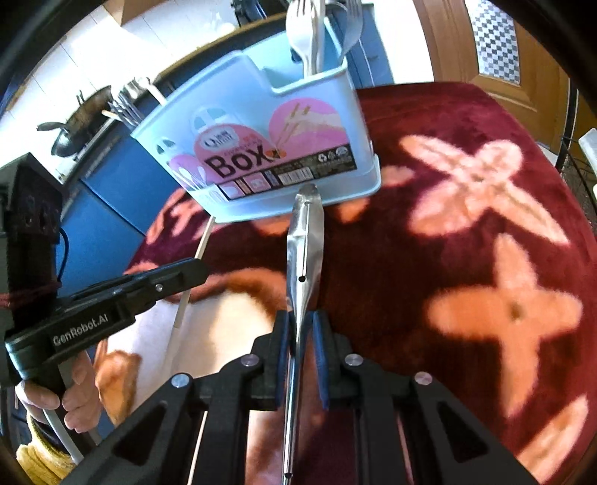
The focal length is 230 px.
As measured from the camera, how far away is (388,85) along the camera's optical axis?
0.28 m

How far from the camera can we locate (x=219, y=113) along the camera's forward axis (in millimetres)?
126

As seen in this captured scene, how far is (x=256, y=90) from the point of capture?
111 millimetres

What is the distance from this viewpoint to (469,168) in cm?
14.7

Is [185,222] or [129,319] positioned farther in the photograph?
[185,222]

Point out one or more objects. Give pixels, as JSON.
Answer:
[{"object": "yellow knit cuff", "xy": [41, 461]}]

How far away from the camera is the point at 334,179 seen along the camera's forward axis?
0.17 meters

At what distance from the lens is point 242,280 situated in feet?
0.57

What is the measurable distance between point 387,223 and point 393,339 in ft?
0.27

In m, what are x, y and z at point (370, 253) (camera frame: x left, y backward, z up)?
(-0.046, -0.144, 0.003)

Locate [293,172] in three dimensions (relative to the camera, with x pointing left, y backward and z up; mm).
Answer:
(5, -169, 67)

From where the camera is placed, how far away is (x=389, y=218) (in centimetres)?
15.5

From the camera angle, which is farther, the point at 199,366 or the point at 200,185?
the point at 200,185

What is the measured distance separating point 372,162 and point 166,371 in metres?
0.24

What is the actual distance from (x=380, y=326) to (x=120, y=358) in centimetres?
28.1

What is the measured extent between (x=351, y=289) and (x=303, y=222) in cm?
5.1

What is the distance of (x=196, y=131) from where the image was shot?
140 mm

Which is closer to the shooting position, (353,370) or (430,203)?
(353,370)
